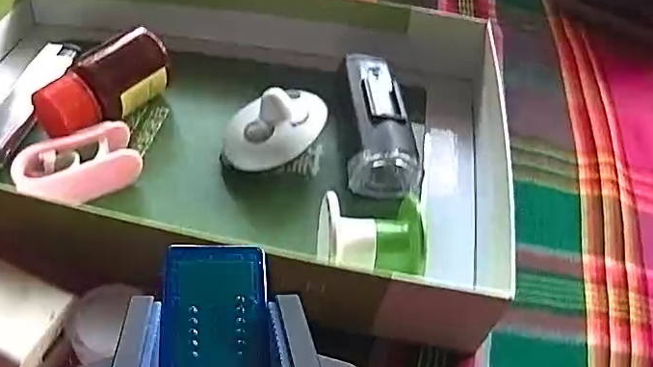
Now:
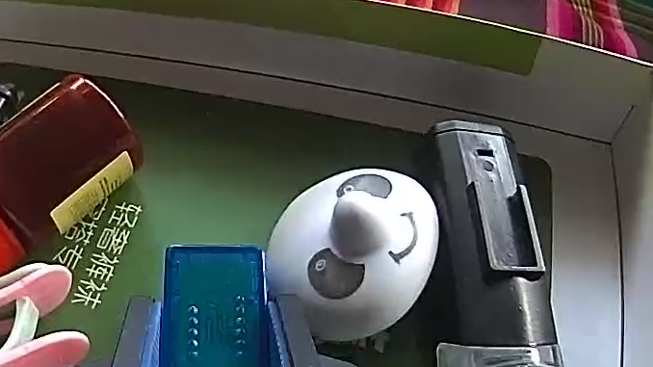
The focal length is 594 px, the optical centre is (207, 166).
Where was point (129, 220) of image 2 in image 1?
[162, 115]
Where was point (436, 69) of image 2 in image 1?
[349, 34]
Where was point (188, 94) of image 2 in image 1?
[196, 55]
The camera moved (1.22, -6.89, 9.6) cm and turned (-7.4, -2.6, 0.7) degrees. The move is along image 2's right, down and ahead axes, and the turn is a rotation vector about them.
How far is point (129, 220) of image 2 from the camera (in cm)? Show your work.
Match in image 1: (162, 115)
Lens distortion: small
Corrected for the turn = (162, 115) rotated by (7.4, 2.6, -0.7) degrees = (187, 37)
Parallax in y = 37 - 220 = -183 px
Pixels from centre = 37 - 166 = -129 px
Depth = (focal length · move down - pixels from centre · move ahead) / parallax = (594 · (-6.89) - (-129) · 9.6) / (-183) = (-4092.66 - (-1238.4)) / (-183) = -2854.26 / (-183) = 15.6 cm
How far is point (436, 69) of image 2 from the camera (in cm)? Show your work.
Match in image 1: (349, 34)
Lens distortion: too large to triangulate
Depth by eye ≈ 15.7 cm
